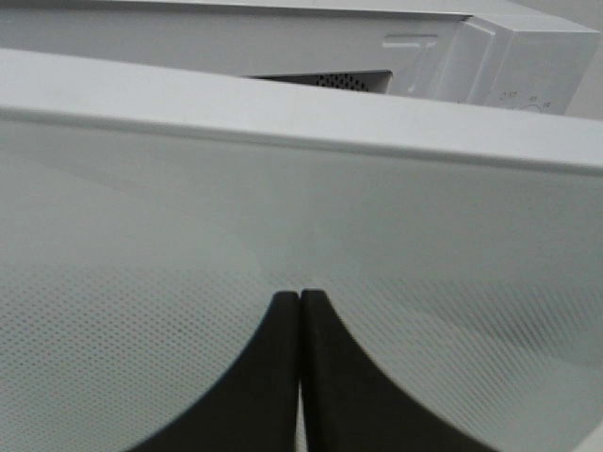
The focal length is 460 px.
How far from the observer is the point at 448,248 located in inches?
4.93

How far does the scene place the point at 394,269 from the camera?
0.13 metres

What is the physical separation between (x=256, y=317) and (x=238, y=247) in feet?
0.07

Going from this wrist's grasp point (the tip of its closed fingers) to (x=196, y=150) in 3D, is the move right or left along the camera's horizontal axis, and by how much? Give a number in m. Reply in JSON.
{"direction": "left", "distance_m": 0.023}

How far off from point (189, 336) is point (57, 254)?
0.130 feet

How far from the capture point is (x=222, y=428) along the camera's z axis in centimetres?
6.3

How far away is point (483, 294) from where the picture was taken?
0.13 metres

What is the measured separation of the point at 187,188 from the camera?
0.11 meters

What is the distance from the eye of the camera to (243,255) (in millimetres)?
118

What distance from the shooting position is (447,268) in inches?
5.05

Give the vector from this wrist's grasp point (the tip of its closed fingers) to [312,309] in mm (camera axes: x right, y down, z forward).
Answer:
(3, -8, -17)

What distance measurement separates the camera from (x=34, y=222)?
107mm

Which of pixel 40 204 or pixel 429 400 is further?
pixel 429 400

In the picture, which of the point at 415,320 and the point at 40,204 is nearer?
the point at 40,204

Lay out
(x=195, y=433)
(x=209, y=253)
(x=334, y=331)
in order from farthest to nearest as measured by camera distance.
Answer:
1. (x=209, y=253)
2. (x=334, y=331)
3. (x=195, y=433)

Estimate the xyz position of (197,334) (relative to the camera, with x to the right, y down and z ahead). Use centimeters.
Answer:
(-2.8, 3.5, 12.7)

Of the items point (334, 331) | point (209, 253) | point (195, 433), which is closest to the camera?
point (195, 433)

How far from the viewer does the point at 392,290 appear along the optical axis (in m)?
0.13

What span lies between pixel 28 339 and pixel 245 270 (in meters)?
0.06

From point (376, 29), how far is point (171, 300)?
212mm

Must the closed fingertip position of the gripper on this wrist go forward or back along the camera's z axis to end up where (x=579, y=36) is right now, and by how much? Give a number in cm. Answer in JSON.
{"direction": "forward", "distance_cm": 20.7}

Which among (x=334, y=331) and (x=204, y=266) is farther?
(x=204, y=266)

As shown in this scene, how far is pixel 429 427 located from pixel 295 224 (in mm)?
61

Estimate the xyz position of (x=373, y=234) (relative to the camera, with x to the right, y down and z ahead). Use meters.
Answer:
(0.019, 0.007, 0.120)

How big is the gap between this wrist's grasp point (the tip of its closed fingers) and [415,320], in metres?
0.04

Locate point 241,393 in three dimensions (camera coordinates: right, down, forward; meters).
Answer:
(-0.009, 0.030, 0.074)
